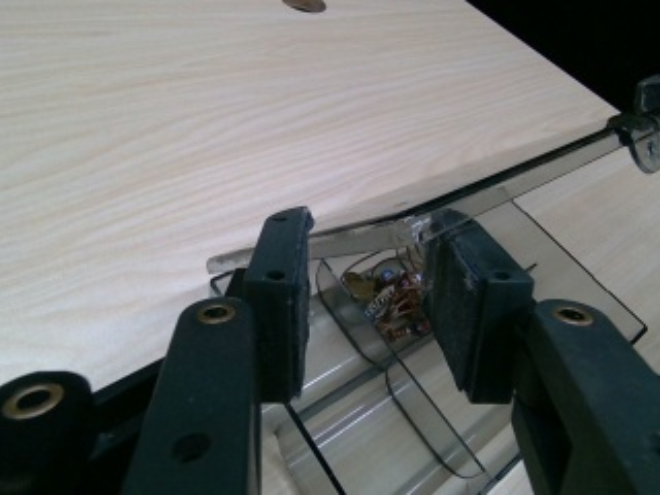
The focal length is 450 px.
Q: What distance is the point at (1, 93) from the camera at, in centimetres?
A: The point at (1, 93) appears at a camera distance of 28.0 cm.
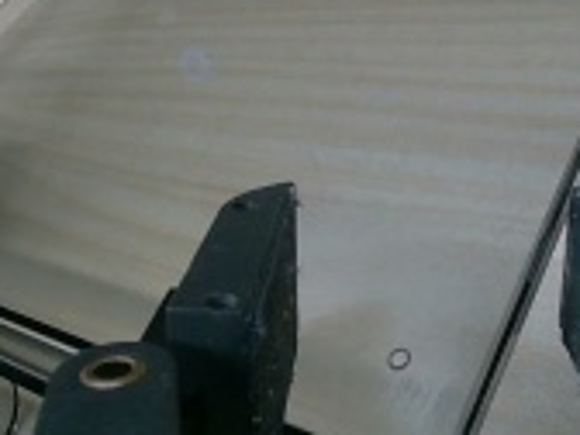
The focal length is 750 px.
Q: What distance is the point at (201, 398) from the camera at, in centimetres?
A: The point at (201, 398) appears at a camera distance of 7.5 cm.
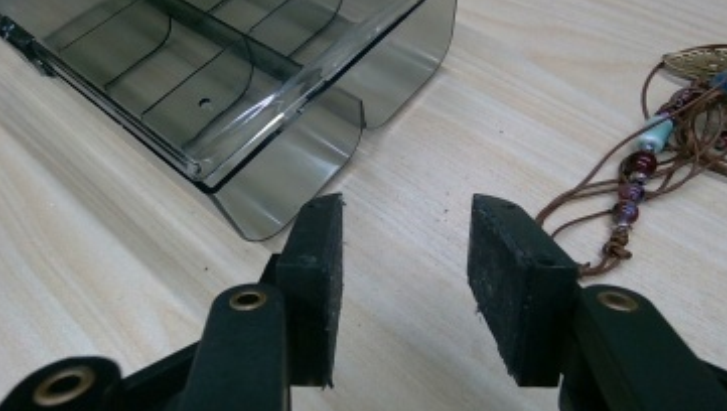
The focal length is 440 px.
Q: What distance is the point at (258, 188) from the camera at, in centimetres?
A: The point at (258, 188) appears at a camera distance of 13.1 cm.
